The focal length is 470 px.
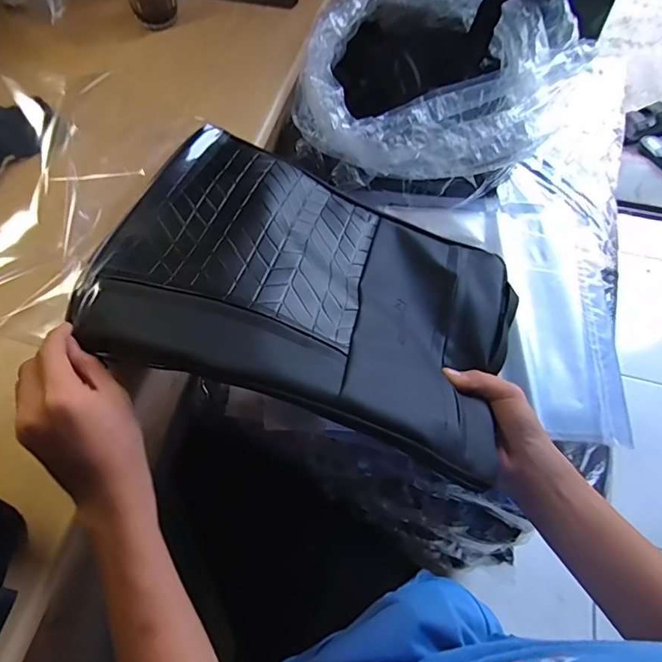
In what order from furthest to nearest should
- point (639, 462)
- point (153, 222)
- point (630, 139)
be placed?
point (630, 139), point (639, 462), point (153, 222)

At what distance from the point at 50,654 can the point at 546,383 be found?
1.843 feet

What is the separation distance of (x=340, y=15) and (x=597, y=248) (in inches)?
18.06

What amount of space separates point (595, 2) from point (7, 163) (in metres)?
1.064

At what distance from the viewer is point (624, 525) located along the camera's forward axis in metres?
0.383

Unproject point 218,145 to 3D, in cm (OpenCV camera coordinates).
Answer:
(-11.7, -19.0, 46.7)

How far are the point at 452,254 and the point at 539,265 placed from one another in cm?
18.9

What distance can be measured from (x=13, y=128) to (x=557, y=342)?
65.6 cm

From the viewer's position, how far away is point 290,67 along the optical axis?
0.556 metres

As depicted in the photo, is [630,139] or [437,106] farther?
[630,139]

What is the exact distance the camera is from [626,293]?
1488 millimetres

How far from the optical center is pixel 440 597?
45.2cm

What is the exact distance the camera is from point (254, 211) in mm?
411

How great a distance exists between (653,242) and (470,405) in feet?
4.714

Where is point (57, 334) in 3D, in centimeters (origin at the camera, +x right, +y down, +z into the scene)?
(-19.8, 0.2, 32.3)

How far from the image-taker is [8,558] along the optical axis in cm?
31.2

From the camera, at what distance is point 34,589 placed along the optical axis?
1.023 ft

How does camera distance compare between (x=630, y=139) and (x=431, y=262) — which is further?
(x=630, y=139)

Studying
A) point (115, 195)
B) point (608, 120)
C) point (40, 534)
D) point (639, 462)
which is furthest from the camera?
point (639, 462)

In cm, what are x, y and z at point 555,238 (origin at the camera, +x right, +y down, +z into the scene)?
(29.8, -12.5, 64.6)

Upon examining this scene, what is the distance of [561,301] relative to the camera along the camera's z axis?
600 millimetres

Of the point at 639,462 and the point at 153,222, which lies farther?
the point at 639,462

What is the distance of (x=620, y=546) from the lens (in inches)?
14.83
